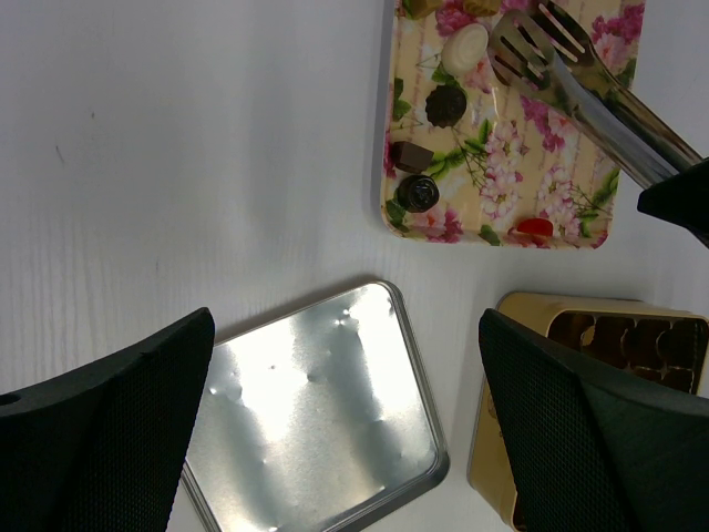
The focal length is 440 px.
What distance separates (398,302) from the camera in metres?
0.33

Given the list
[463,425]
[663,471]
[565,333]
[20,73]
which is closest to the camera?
[663,471]

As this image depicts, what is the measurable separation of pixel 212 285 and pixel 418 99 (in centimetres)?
19.1

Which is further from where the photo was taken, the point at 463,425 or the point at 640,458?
the point at 463,425

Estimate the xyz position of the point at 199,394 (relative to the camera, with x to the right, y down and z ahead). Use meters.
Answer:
(-0.049, 0.040, 0.137)

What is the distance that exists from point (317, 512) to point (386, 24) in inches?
14.14

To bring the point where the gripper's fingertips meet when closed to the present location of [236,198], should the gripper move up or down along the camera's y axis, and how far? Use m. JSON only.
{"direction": "up", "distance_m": 0.063}

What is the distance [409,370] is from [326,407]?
7.0cm

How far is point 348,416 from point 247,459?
78 millimetres

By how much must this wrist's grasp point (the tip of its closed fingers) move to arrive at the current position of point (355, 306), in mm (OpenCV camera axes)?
(3, 9, 166)

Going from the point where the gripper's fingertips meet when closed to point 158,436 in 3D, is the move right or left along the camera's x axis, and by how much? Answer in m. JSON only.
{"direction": "left", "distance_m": 0.045}

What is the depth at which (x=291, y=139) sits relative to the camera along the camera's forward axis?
28.5cm

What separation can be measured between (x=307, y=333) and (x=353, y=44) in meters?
0.20

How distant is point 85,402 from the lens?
78mm

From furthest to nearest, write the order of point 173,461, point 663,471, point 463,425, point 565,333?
1. point 463,425
2. point 565,333
3. point 173,461
4. point 663,471

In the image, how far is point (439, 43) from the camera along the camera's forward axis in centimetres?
30.5

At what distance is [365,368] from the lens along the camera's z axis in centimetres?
32.6

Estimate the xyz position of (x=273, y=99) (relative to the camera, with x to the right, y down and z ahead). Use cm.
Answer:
(-5.3, -10.8, 27.7)

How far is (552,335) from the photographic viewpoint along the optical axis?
341 millimetres

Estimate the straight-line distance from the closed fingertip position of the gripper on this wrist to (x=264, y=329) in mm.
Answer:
160

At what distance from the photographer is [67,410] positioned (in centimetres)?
7.3

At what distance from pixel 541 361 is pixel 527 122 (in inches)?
11.34

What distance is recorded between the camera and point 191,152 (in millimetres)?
267

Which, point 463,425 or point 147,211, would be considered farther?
point 463,425

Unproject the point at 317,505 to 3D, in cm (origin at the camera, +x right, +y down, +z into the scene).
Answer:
(-2.9, 18.2, 33.2)

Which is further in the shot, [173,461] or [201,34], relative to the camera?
[201,34]

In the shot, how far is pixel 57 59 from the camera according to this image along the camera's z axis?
0.778 feet
